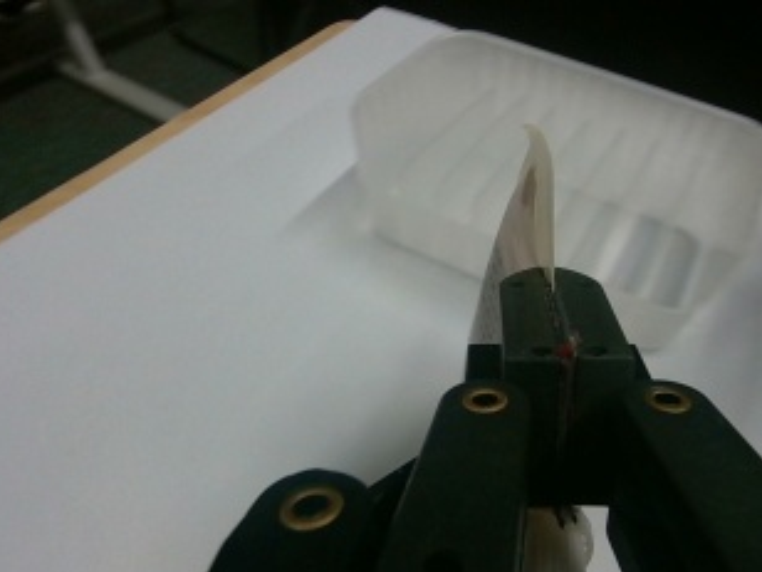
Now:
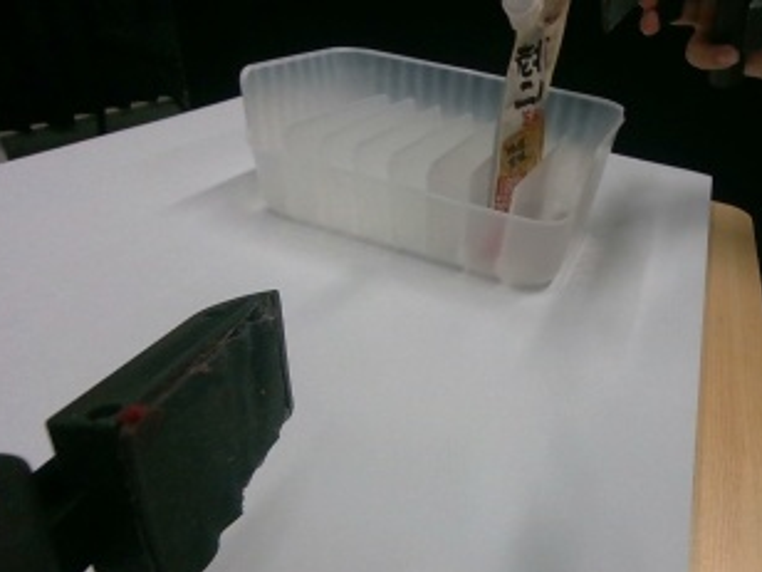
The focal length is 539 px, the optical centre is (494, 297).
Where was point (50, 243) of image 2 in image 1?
[186, 290]
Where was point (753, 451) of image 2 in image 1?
out of view
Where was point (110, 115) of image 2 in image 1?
out of view
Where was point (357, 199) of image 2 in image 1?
[474, 249]
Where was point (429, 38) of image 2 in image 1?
out of view
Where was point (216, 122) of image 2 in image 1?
[308, 87]
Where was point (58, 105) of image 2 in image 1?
out of view
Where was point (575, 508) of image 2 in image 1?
out of view
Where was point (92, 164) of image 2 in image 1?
[200, 165]
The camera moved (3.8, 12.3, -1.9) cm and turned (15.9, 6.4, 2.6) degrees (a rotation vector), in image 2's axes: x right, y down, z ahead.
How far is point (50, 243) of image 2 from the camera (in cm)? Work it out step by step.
In image 1: (186, 290)
Lens distortion: small
Corrected for the turn = (186, 290) rotated by (-15.9, -6.4, -2.6) degrees = (88, 466)
Parallax in y = 466 - 243 = 223 px
Pixels from centre = 466 - 297 = 169 px
Depth = (focal length · move down - pixels from centre · move ahead) / parallax = (539 · 12.3 - 169 · (-1.9)) / 223 = (6629.7 - (-321.1)) / 223 = 6950.8 / 223 = 31.2 cm
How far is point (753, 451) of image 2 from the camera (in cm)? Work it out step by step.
In image 1: out of view, so can't triangulate
Estimated depth ≈ 27.0 cm
